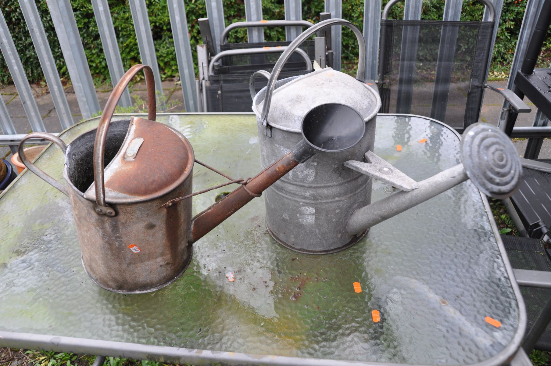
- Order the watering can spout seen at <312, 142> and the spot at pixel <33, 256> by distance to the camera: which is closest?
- the watering can spout seen at <312, 142>
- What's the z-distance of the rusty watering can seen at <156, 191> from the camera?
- roughly 107.1 cm
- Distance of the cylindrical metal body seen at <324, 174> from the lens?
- roughly 115.4 cm
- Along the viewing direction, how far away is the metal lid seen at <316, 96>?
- roughly 112.8 cm
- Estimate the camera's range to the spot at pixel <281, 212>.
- roughly 124.7 cm
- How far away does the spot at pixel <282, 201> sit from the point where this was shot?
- roughly 122.8 cm
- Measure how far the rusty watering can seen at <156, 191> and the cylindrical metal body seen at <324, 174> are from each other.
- roughly 32.6 cm
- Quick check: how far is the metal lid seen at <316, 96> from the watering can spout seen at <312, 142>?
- roughly 9.3 cm
